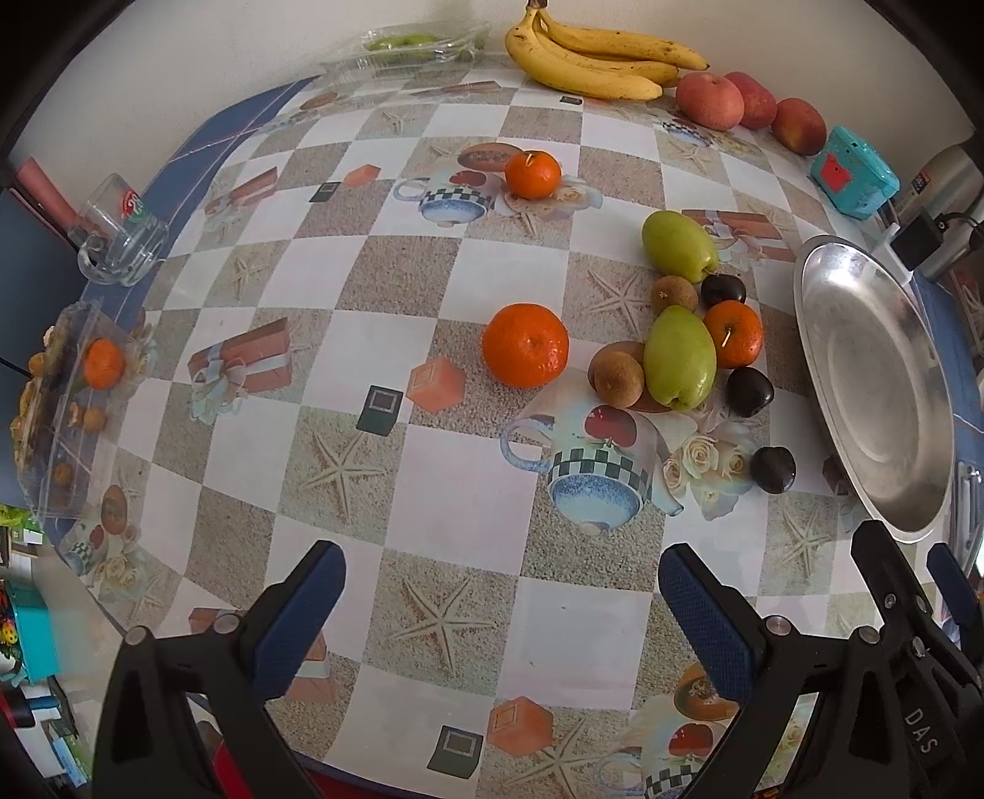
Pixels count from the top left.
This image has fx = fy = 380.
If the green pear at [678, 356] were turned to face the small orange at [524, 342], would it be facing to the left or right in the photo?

Left

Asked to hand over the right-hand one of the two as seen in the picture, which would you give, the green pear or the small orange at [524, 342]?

The green pear

